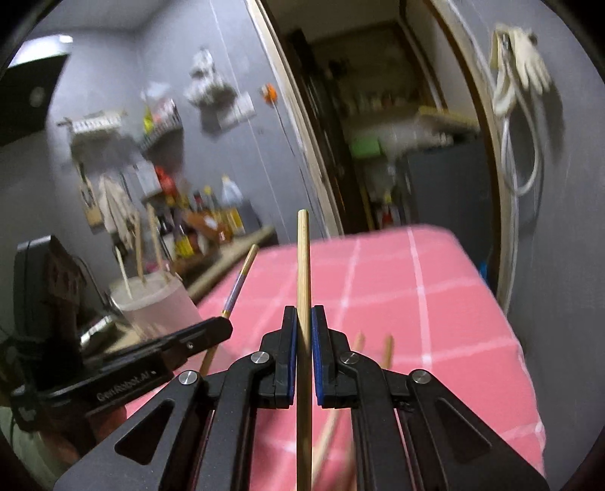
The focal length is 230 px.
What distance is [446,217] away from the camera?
1.016 m

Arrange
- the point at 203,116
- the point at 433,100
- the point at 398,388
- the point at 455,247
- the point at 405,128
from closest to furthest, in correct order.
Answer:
the point at 398,388 → the point at 455,247 → the point at 203,116 → the point at 405,128 → the point at 433,100

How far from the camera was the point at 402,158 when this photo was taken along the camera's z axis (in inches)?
42.59

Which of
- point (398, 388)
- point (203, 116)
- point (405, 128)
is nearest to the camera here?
point (398, 388)

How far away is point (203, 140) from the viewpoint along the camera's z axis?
2.891 feet

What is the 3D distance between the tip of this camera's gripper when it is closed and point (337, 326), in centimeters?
16.6

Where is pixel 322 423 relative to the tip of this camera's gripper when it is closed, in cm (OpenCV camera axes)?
(1.8, 11.2, 3.1)

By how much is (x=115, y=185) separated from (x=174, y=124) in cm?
38.3

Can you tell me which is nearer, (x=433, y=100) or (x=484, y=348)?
(x=484, y=348)

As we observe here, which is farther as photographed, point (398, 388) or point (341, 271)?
point (341, 271)

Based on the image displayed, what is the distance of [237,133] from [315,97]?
85.4 cm

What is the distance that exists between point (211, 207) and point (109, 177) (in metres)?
0.533

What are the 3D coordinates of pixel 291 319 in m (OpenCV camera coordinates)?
(-0.004, 0.031, 0.103)

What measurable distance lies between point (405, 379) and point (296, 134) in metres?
0.846

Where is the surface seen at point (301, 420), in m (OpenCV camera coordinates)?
(0.000, 0.073, 0.082)

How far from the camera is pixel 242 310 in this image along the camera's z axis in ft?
1.220

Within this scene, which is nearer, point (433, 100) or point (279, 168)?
point (279, 168)

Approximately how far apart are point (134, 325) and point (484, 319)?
436mm

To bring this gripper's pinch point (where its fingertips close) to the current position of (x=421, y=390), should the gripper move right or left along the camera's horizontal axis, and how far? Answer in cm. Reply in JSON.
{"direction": "right", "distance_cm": 3.7}

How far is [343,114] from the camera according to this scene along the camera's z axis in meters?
1.757

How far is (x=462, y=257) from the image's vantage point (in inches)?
12.00

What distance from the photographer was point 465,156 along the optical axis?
869 mm

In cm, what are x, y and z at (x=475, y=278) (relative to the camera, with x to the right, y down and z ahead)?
(23.8, 3.6, 24.9)

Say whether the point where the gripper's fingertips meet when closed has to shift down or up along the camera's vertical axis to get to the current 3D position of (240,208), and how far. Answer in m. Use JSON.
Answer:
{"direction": "up", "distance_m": 0.204}

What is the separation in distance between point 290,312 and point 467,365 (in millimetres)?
182

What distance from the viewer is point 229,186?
861mm

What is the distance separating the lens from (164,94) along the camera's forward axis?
32.61 inches
